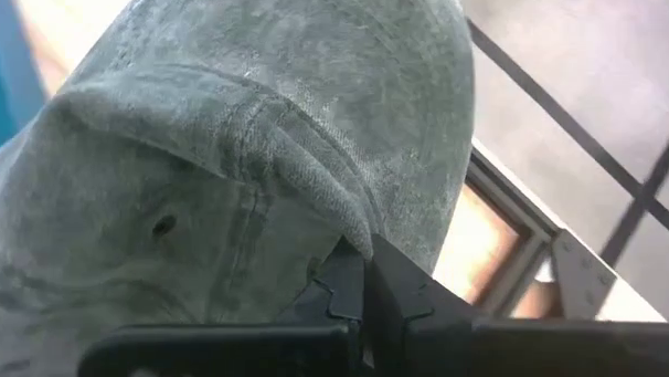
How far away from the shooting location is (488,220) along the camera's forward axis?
306 mm

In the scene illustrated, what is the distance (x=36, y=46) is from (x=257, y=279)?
0.263 m

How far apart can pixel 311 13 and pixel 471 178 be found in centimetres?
23.4

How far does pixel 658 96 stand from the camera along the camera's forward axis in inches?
63.90

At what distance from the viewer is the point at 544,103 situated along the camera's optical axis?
1.474 meters

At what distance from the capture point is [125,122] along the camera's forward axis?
0.310 ft

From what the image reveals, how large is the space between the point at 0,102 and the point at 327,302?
291 millimetres

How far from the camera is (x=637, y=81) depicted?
161.8 centimetres

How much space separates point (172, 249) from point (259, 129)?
0.216 ft

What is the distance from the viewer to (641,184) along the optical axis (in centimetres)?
148.9

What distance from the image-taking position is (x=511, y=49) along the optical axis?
149.8 cm

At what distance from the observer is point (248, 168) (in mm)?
95

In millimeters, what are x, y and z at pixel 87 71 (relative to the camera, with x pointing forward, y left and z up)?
(107, 76, 36)

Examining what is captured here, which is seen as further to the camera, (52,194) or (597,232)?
(597,232)

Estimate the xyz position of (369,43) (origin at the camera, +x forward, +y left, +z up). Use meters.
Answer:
(0.120, -0.012, 0.049)

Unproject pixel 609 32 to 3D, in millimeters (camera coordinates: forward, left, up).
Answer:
(1647, -1258, 712)

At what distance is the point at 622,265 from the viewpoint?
4.533 ft

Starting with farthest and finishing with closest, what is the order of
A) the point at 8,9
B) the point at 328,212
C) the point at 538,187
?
the point at 538,187 → the point at 8,9 → the point at 328,212

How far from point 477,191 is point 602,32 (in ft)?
6.102

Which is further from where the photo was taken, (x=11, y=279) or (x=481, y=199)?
(x=481, y=199)

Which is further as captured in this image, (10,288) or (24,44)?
(24,44)

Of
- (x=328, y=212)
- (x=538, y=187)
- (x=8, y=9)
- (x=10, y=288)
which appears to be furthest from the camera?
(x=538, y=187)

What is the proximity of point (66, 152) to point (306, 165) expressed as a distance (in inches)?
2.79
